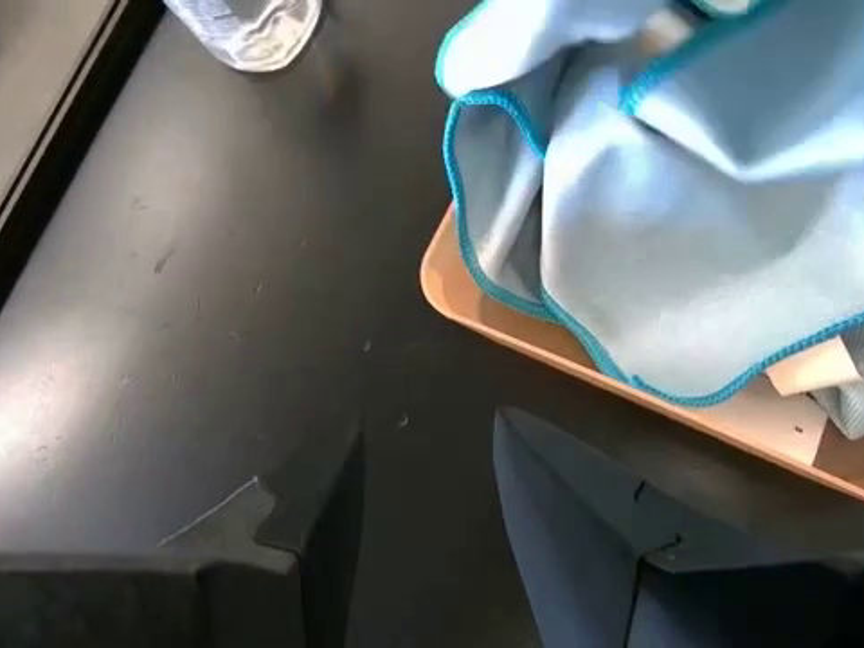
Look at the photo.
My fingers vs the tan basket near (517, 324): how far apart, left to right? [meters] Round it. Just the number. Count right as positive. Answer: 0.04
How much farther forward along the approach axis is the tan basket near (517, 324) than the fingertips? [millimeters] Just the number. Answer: 100
